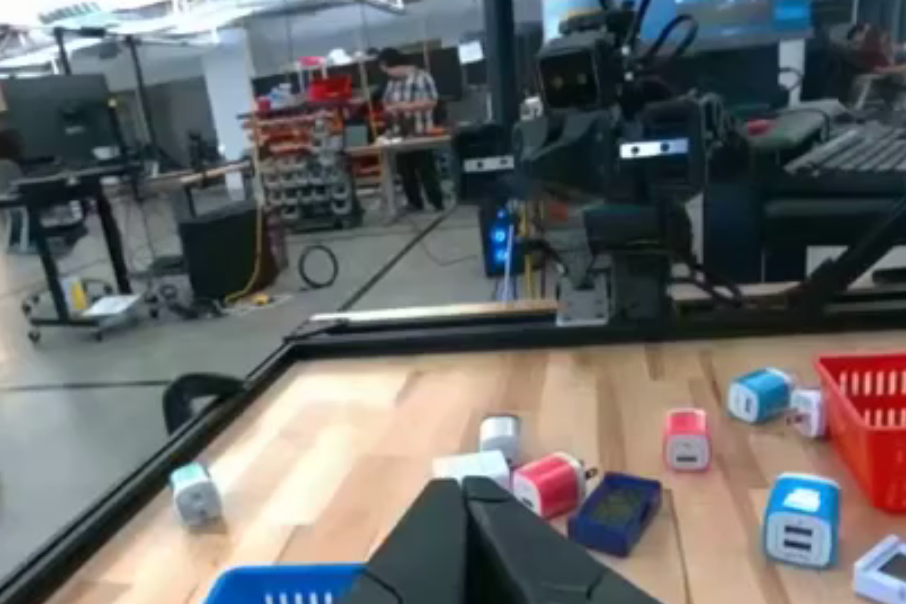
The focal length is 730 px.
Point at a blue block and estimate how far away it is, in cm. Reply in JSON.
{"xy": [605, 528], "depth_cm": 40.2}
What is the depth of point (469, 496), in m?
0.10
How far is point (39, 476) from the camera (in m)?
2.58
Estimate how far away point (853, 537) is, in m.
0.38
